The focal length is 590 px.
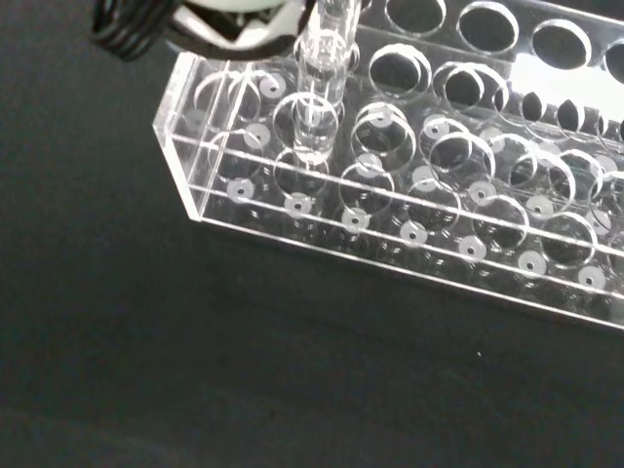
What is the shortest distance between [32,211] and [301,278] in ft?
0.36

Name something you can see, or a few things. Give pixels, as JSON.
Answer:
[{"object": "clear rack", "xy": [409, 240]}, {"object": "clear test tube", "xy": [317, 94]}]

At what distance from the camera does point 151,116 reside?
0.830ft

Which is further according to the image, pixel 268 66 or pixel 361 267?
pixel 361 267

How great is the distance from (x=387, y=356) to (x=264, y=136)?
0.10 meters

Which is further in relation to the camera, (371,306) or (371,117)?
(371,306)

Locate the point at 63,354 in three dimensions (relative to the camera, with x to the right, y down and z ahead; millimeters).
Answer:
(-92, 44, 220)

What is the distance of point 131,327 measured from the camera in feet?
0.74

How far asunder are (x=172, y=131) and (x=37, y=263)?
0.10 meters

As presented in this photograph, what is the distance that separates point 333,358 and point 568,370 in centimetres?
9.0

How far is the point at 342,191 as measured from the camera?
0.781ft

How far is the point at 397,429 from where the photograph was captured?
219mm

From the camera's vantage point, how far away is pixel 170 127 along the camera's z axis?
0.17m

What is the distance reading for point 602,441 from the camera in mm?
222

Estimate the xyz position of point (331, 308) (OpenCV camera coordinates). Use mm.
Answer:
(7, 29, 231)

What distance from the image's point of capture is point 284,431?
8.51 inches

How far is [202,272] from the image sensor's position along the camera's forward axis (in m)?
0.23
